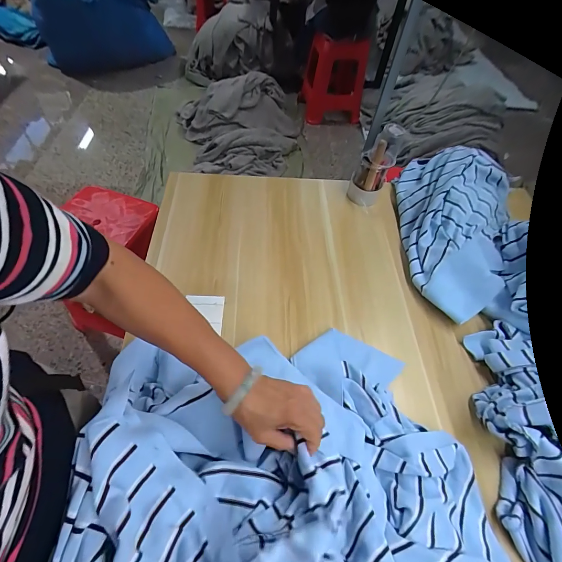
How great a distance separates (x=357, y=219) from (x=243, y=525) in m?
0.68

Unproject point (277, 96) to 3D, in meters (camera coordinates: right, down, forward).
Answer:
(-0.027, -1.270, 2.149)

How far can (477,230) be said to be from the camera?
2.208ft

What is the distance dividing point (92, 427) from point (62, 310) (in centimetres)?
119.8

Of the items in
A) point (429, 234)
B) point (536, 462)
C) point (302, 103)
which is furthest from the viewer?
point (302, 103)

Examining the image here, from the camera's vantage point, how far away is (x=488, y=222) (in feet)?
2.24

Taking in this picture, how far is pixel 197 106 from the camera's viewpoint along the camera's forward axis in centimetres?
207.8

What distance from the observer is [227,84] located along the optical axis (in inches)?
84.94

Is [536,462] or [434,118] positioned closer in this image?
[536,462]

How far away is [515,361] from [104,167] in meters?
2.10

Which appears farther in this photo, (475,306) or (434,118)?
(434,118)

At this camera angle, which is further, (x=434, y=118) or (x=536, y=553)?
(x=434, y=118)

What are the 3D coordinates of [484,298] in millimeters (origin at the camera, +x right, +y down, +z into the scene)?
(406, 34, 626)

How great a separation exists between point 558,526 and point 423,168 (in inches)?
29.07

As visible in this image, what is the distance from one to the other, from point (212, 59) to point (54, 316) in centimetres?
195.9

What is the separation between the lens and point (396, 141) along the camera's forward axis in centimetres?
70.2

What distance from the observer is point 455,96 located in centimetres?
180.1

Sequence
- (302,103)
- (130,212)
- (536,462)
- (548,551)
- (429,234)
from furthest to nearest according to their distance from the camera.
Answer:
(302,103), (130,212), (429,234), (536,462), (548,551)

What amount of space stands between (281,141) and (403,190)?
54.32 inches

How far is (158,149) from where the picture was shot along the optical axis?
1984 mm

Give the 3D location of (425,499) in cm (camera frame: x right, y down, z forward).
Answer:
(18.9, 28.6, 40.9)

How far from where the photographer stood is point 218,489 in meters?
0.39

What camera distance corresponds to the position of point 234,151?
184.6cm
